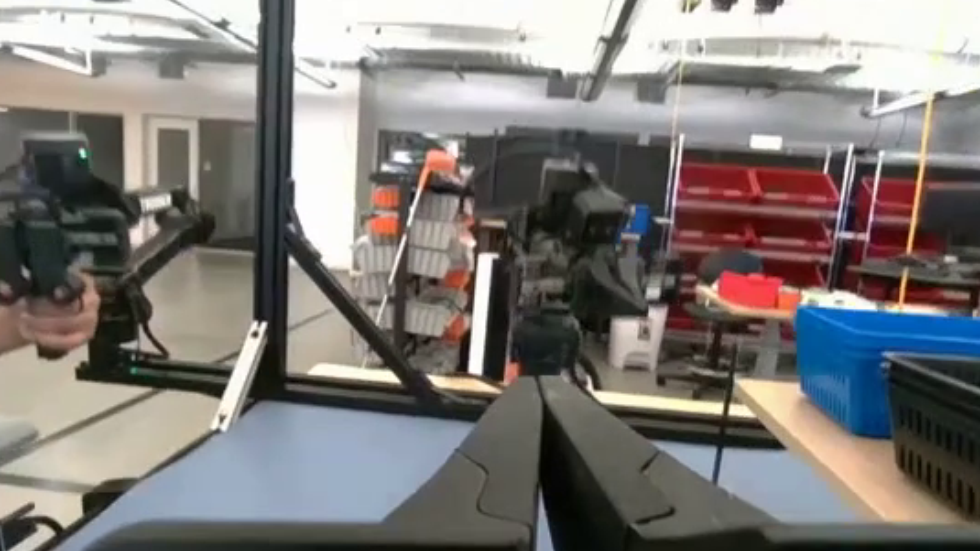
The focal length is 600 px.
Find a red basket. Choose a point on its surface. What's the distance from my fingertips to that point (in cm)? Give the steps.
Where the fingertips would meet: pixel (534, 399), depth ≈ 10.9 cm
Red basket: pixel (790, 185), depth ≈ 387.0 cm
Ahead = object depth - fingertip depth = 387.0 - 10.9 = 376.1 cm
Right of the fingertips ≈ 204.8 cm
Down from the fingertips ≈ -75.5 cm
Total distance = sqrt(ahead^2 + right^2 + down^2) = sqrt(376.1^2 + 204.8^2 + (-75.5)^2) = 434.8 cm
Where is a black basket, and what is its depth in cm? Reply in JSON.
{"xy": [969, 403], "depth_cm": 26.1}
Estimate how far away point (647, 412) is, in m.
0.79
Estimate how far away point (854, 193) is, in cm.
392.2
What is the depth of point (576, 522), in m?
0.08
